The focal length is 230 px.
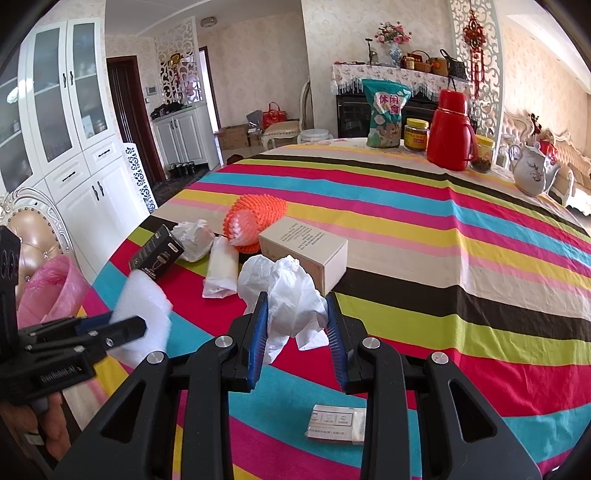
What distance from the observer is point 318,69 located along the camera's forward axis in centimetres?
198.3

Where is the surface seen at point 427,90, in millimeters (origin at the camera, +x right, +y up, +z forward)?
(1330, 1573, 1648)

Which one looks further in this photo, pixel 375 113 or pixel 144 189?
pixel 144 189

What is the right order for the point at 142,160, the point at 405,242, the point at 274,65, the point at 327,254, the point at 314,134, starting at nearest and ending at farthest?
the point at 327,254, the point at 405,242, the point at 314,134, the point at 142,160, the point at 274,65

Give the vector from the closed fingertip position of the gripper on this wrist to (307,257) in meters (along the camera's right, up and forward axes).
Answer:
(0.009, 0.023, 0.109)

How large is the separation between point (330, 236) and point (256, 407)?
0.650 ft

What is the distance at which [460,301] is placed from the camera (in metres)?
0.214

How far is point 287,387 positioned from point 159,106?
12.503 feet

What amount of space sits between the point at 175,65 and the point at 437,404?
384.2 centimetres

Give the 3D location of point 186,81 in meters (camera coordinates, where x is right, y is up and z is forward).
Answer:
(-1.600, 2.340, 2.372)

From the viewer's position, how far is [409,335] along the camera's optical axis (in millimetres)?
204

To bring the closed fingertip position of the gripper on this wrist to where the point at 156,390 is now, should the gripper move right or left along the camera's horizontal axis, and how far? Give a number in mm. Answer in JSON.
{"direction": "left", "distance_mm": 42}

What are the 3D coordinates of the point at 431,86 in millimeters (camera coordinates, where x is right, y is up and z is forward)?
(1379, 1615, 1609)

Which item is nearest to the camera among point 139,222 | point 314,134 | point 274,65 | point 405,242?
point 405,242

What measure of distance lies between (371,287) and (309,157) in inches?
18.89

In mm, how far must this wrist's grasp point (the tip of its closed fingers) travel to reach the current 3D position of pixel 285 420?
119

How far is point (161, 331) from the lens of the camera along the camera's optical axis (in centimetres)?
16.6

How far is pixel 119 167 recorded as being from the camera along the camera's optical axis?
1375mm

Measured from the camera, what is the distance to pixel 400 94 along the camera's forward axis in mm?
559

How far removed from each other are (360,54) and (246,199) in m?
2.607

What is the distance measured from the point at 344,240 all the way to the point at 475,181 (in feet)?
1.668

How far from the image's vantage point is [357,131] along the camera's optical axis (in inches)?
86.24

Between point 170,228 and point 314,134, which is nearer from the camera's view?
point 170,228

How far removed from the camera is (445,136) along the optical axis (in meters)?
0.491

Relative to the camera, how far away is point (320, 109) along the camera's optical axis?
229.9cm

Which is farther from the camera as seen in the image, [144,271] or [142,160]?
[142,160]

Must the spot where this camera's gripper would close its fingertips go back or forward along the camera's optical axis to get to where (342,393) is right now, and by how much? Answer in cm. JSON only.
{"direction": "forward", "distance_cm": 4.0}
